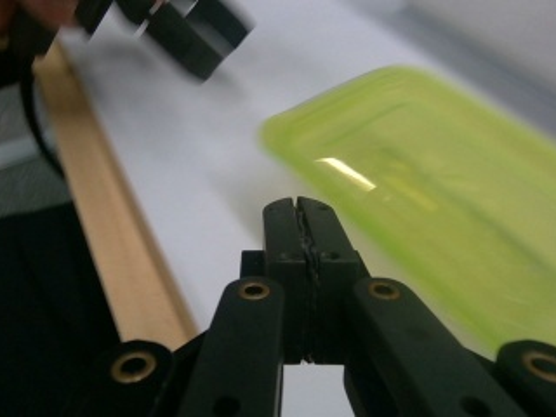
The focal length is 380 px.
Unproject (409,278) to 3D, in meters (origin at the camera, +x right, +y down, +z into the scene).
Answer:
(0.067, 0.036, 0.196)

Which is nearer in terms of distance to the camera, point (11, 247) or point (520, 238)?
point (520, 238)

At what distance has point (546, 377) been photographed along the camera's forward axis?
0.05 meters

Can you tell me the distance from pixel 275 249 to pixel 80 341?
239 millimetres

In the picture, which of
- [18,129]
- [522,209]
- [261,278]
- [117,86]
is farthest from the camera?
[18,129]

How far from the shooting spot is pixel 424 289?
19.2 cm

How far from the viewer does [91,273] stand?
290 mm

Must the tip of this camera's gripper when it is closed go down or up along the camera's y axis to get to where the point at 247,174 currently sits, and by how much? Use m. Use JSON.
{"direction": "up", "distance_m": 0.027}

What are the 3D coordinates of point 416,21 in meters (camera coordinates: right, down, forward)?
(0.129, -0.175, 0.357)

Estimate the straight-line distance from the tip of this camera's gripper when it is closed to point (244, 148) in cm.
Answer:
14.3

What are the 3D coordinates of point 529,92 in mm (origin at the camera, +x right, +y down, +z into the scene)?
(193, -89, 296)

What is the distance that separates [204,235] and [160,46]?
102 mm

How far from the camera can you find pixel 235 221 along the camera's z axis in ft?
0.69

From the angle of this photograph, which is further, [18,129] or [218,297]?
[18,129]

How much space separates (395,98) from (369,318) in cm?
25.6

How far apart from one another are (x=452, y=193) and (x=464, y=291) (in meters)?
0.06

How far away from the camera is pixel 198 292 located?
0.18 meters

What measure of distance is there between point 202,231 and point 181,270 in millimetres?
25

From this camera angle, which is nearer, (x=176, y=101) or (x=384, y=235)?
(x=384, y=235)

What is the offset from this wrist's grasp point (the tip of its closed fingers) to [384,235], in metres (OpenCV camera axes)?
(0.054, 0.008, 0.096)

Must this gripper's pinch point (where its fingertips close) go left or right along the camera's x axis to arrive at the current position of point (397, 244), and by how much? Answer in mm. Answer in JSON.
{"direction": "right", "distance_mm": 60}

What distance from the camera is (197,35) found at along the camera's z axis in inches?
7.44

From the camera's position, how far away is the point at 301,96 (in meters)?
0.28

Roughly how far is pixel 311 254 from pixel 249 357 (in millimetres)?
33

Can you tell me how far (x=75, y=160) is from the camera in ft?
0.84

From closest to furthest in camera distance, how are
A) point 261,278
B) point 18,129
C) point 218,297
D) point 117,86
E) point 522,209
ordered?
point 261,278
point 218,297
point 522,209
point 117,86
point 18,129

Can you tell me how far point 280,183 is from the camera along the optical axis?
9.08 inches
